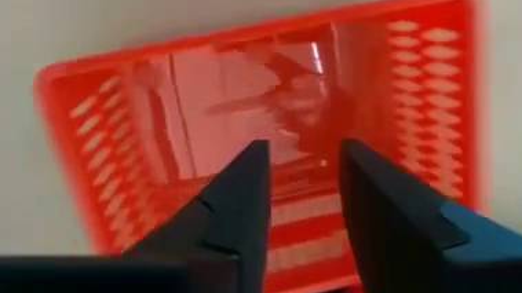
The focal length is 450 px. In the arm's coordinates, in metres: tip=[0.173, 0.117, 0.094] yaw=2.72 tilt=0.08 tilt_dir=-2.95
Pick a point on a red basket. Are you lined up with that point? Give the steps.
Red basket: pixel (386, 77)
Going straight down, the gripper lands at: (284, 65)
Gap right in the picture ~ 0.048 m
Gap up in the picture ~ -0.008 m
Picture right, in the arm's axes = (cos(yaw), sin(yaw)) = (cos(2.72), sin(2.72)) = (-0.912, 0.409)
Picture up, in the arm's axes = (-sin(yaw), cos(yaw)) = (-0.409, -0.912)
Move = gap right * picture right + gap up * picture up = 0.048 * (-0.912, 0.409) + (-0.008) * (-0.409, -0.912) = (-0.041, 0.027) m
Target = tip + move = (0.173, 0.117) + (-0.041, 0.027) = (0.132, 0.144) m
Distance to move = sqrt((-0.041)**2 + 0.027**2) = 0.049 m
Lined up (within 0.02 m)? 0.049 >= 0.02, so no
